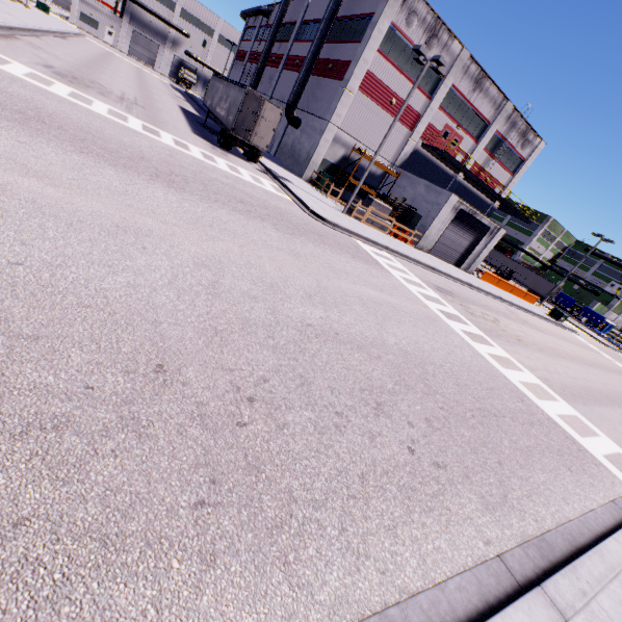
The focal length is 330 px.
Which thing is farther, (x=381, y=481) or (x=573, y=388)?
(x=573, y=388)

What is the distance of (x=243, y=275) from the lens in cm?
742

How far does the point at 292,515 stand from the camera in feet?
10.8

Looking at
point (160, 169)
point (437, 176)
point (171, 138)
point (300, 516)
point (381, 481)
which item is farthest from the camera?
point (437, 176)

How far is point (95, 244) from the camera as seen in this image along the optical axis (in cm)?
549

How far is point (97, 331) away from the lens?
3983 mm

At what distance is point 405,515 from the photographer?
13.2ft

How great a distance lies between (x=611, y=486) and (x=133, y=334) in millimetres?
10599

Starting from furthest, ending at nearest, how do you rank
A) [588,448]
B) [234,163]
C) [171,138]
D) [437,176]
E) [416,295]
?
[437,176] → [234,163] → [171,138] → [416,295] → [588,448]

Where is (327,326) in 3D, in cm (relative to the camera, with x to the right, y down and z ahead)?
(35, 34, 737)

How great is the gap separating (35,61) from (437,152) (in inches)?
1148

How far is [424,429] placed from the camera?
585 cm

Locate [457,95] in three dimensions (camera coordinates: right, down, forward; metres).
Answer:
(13.08, -19.33, 30.32)

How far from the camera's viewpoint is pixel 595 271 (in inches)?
3124

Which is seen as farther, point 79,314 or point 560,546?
point 560,546

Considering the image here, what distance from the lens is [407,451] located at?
16.6ft

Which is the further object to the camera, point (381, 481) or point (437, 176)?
point (437, 176)

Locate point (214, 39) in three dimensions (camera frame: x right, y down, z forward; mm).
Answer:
(-20787, -58509, 71904)

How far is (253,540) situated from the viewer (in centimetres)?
291

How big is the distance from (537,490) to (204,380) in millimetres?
6169

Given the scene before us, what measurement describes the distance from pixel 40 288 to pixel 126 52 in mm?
89341

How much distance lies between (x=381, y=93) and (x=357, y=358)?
1116 inches

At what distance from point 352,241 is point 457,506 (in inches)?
566
